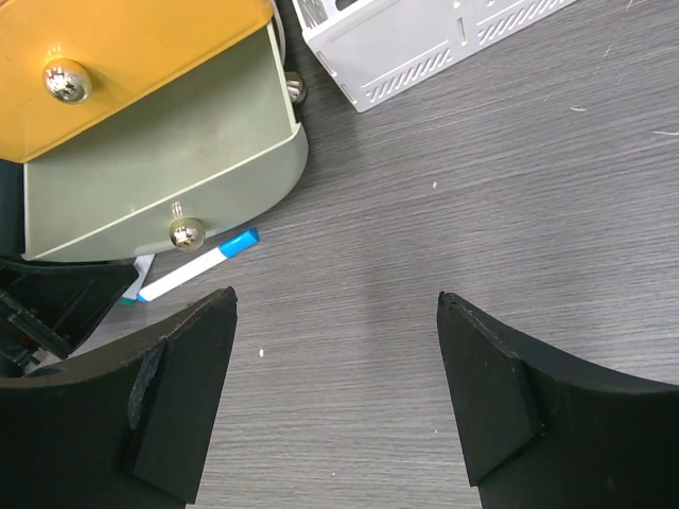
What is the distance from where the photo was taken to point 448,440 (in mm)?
250

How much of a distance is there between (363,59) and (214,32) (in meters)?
0.09

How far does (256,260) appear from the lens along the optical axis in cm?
32.1

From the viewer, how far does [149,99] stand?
33.7cm

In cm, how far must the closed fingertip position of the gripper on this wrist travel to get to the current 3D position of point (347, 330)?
14.0

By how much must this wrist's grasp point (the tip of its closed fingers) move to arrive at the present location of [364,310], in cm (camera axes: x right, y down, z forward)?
(1.9, 2.0, 13.3)

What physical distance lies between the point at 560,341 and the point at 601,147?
0.12 m

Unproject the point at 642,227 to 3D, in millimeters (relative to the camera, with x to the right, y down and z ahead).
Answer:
(167, -15, 228)

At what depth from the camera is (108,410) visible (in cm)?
7.1

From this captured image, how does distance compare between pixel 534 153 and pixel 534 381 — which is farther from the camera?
pixel 534 153

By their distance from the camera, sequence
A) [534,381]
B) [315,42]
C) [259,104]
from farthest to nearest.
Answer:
[259,104] > [315,42] > [534,381]

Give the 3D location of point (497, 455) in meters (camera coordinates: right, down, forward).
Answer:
(0.036, 0.046, 0.095)

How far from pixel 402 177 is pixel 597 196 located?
0.12 metres

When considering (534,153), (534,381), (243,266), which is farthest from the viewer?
(243,266)

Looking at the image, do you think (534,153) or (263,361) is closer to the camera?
(534,153)

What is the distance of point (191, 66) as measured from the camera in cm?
24.1

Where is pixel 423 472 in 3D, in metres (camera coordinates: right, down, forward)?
(0.051, 0.134, 0.252)

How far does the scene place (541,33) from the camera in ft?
0.87

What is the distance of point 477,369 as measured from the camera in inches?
4.25

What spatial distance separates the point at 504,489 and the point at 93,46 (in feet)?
0.85

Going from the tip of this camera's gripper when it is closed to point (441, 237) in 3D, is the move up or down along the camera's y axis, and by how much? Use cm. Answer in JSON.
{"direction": "up", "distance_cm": 2.9}

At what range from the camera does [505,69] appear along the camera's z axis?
0.27 m

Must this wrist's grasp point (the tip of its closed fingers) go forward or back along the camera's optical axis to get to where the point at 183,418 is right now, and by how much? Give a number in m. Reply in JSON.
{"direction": "back", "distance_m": 0.046}

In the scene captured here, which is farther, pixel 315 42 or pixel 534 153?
pixel 534 153

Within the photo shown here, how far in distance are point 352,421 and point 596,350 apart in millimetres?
153

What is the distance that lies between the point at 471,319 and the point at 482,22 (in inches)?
8.50

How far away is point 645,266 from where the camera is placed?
0.23 metres
